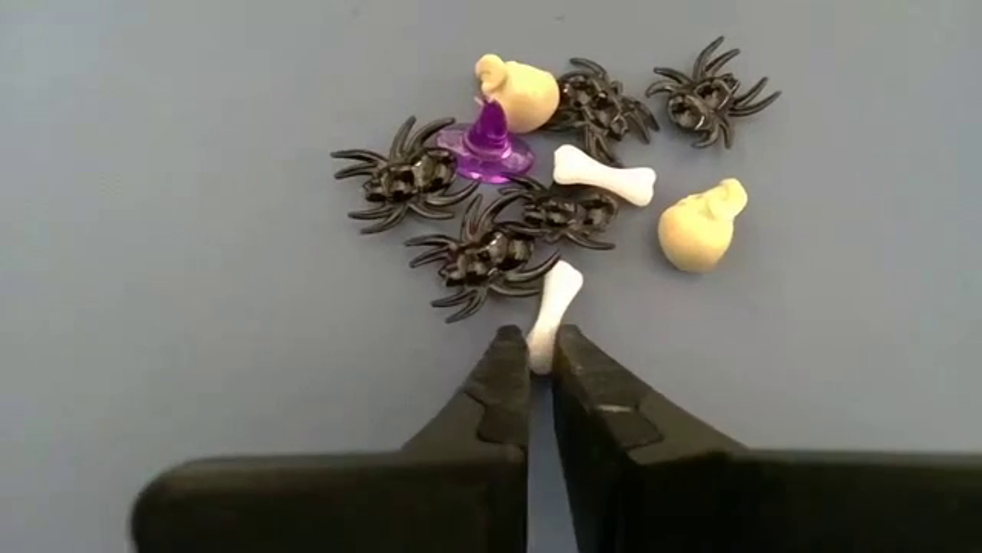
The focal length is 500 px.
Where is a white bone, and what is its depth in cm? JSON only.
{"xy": [577, 169], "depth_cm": 11.5}
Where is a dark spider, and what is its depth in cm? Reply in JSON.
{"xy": [410, 175], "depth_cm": 11.5}
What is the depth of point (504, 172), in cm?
11.8
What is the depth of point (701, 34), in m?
0.13
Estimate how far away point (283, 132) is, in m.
0.12
